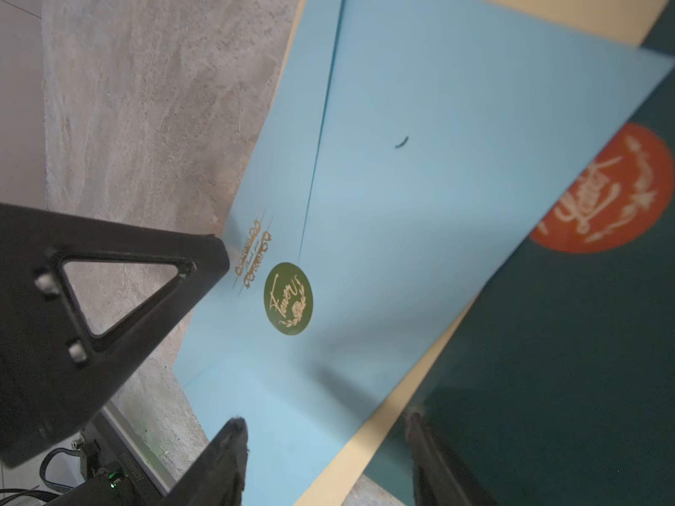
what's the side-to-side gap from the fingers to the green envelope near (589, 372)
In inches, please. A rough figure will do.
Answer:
Right by 3 in
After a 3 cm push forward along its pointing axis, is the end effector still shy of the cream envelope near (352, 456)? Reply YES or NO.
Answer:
NO
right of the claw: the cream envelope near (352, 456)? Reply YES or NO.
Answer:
YES
